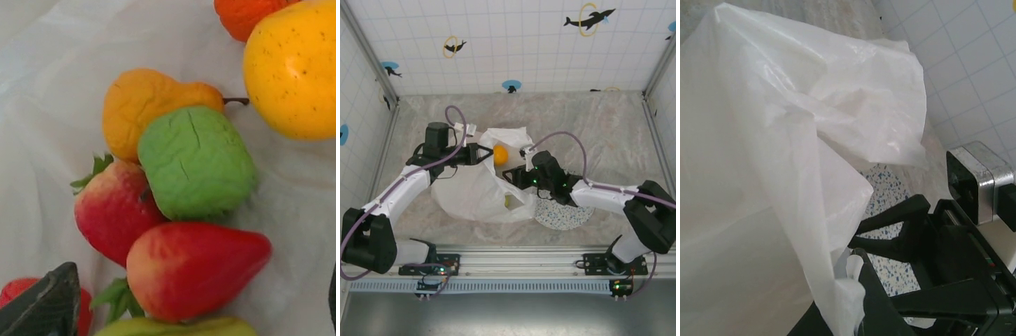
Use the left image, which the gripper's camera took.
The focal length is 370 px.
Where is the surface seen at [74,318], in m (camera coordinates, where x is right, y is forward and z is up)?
(-0.023, 0.096, -0.038)

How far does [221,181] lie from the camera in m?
0.192

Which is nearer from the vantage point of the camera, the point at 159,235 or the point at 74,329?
the point at 74,329

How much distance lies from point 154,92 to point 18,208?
0.195m

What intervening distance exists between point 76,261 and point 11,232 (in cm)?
9.1

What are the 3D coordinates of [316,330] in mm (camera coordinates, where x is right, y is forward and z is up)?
(74, 181, -81)

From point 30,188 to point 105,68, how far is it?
0.135 metres

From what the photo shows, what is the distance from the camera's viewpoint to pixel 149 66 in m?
0.344

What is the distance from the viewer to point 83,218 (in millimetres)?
238

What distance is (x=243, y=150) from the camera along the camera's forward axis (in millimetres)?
200

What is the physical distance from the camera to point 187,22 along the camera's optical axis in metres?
0.342

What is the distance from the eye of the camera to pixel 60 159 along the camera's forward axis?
35.1 cm

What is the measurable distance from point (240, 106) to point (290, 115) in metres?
0.086

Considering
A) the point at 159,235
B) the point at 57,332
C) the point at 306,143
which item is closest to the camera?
the point at 57,332

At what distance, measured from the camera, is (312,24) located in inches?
6.51

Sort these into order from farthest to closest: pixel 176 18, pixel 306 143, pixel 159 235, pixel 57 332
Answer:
pixel 176 18 > pixel 306 143 > pixel 159 235 > pixel 57 332

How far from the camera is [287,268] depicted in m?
0.201

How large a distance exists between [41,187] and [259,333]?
234mm

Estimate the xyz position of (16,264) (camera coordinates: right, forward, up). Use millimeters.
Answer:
(-128, 328, -81)

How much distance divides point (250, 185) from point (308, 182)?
0.040 m

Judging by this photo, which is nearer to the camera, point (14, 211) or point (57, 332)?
point (57, 332)

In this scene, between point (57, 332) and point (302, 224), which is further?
point (302, 224)

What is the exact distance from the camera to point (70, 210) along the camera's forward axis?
317mm
